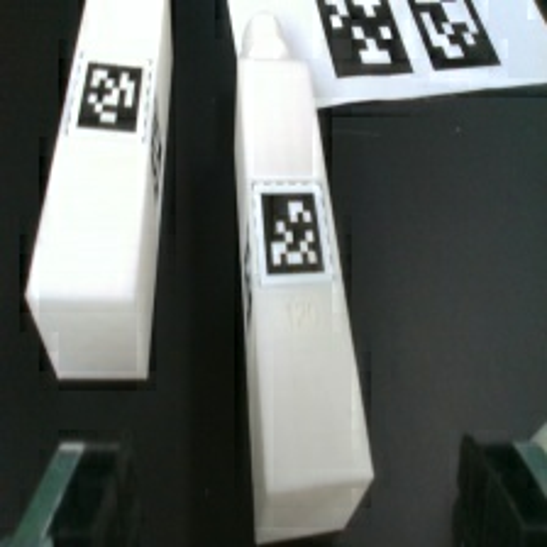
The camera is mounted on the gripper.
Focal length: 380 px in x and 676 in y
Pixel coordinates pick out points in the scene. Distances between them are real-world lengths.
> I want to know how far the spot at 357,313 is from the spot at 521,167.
114 mm
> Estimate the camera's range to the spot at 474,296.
173 mm
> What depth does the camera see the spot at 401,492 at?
138 mm
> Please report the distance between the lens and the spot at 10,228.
153 mm
